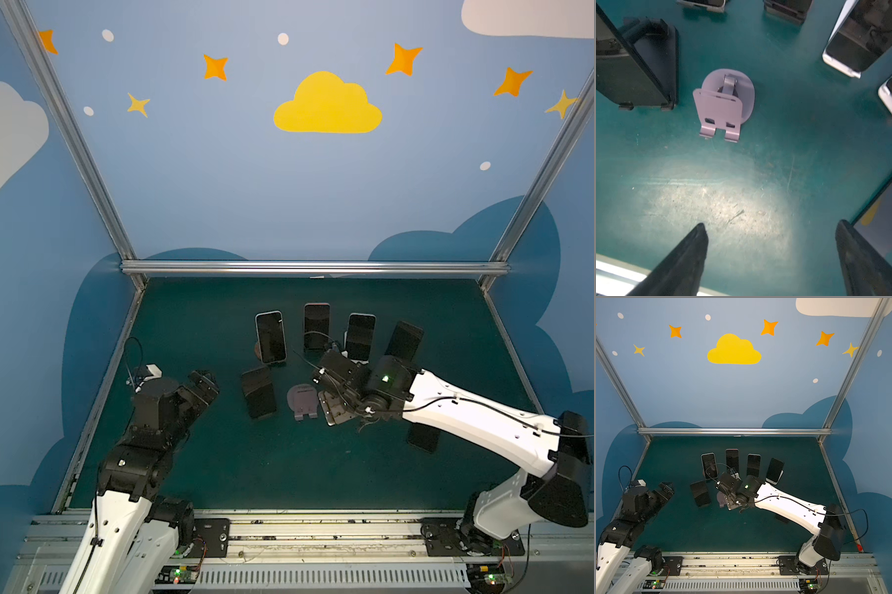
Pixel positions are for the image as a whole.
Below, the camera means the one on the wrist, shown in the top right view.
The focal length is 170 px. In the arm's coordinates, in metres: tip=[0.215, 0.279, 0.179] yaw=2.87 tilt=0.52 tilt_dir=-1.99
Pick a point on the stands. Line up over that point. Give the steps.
Stands: pixel (722, 107)
Going straight down, the gripper lands at: (759, 182)
Offset right in the image ≈ -0.049 m
Offset up in the image ≈ 0.097 m
Image right, in the arm's axes = (cos(yaw), sin(yaw)) = (cos(2.87), sin(2.87)) = (-0.963, 0.268)
Image up, in the arm's axes = (-sin(yaw), cos(yaw)) = (-0.268, -0.963)
Move = offset right * image right + offset up * image up = -0.049 * (-0.963, 0.268) + 0.097 * (-0.268, -0.963) = (0.021, -0.107) m
Goal = tip + move = (0.215, 0.279) + (0.021, -0.107) = (0.236, 0.172) m
Distance to move = sqrt(0.021^2 + (-0.107)^2) = 0.109 m
Lined up already (within 0.02 m)? 0.109 >= 0.02, so no
